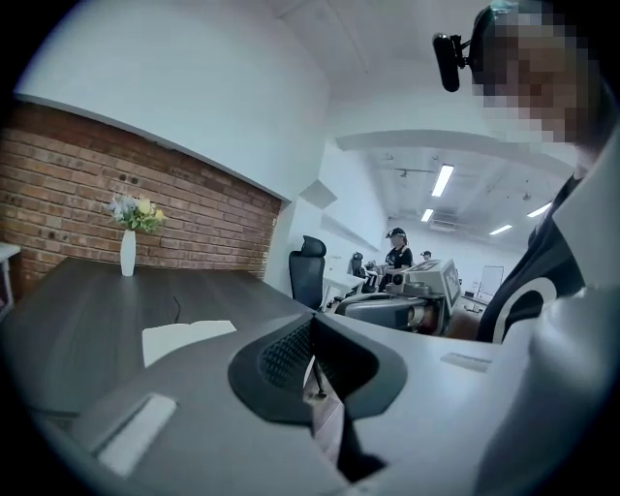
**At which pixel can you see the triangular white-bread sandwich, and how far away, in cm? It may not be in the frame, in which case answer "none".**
none

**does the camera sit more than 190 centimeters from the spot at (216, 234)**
no

